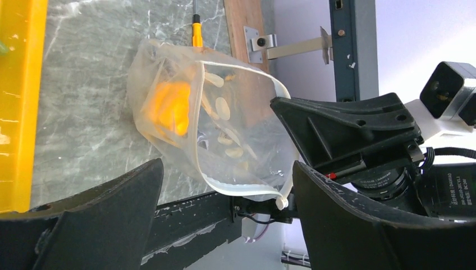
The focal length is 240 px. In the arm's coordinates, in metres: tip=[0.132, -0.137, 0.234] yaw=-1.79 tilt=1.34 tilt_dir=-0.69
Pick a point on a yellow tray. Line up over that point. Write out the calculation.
Yellow tray: at (22, 12)
Spot straight below the gripper: (41, 166)
Error right in the image ≈ -0.051 m
Error up in the image ≈ 0.129 m
Image right, in the arm's axes = (cos(yaw), sin(yaw)) = (cos(-1.79), sin(-1.79)) = (-0.217, -0.976)
Image up, in the arm's axes = (-sin(yaw), cos(yaw)) = (0.976, -0.217)
Move = error right × image right + error up × image up = -0.051 × (-0.217, -0.976) + 0.129 × (0.976, -0.217) = (0.137, 0.022) m
Target = tip + move = (0.132, -0.137) + (0.137, 0.022) = (0.269, -0.115) m
Length of the move = √(0.137² + 0.022²) = 0.139 m
Lined up to begin with (within 0.02 m)? 0.139 ≥ 0.02, so no
